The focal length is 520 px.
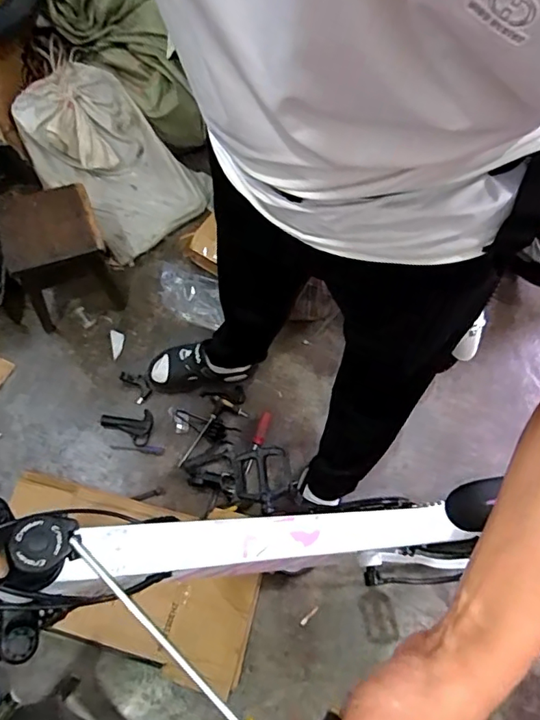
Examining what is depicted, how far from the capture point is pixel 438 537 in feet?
2.097

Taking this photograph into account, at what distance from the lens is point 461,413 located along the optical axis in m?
1.348

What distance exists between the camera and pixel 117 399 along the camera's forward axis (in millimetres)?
1367

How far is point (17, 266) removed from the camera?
1.173 meters

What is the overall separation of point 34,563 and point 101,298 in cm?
121.5

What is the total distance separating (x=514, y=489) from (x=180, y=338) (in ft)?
4.024

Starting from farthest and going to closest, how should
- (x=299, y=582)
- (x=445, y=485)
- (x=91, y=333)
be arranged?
(x=91, y=333), (x=445, y=485), (x=299, y=582)

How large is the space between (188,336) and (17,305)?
1.530ft

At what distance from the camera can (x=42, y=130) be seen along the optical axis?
1.392m

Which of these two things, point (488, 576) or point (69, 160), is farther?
point (69, 160)

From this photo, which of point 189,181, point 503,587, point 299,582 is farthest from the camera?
point 189,181

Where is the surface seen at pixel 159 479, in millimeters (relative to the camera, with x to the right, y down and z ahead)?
(-263, 285, 1231)

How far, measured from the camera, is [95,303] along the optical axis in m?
1.426

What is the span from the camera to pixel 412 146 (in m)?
0.303

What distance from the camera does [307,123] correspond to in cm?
30.3

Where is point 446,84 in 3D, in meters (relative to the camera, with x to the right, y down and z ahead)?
(0.083, -0.130, 0.250)

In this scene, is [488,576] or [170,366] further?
[170,366]

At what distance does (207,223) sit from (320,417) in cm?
63.2

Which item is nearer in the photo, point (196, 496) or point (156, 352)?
point (196, 496)

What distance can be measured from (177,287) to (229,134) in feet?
3.701

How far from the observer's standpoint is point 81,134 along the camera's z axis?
1.432 meters

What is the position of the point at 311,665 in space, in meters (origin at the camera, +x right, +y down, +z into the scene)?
(0.085, 0.635, 1.072)

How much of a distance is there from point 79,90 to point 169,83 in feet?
0.852
